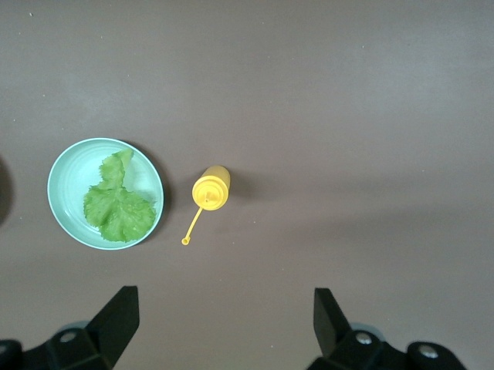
Viewing the camera frame through a mirror by mistake, on which side of the gripper would the lettuce seem to be, left or right?
Right.

If you average the pixel positions of the yellow squeeze bottle near x=210, y=190 and the lettuce, is the result to the left or right of the yellow squeeze bottle near x=210, y=190?
Left.

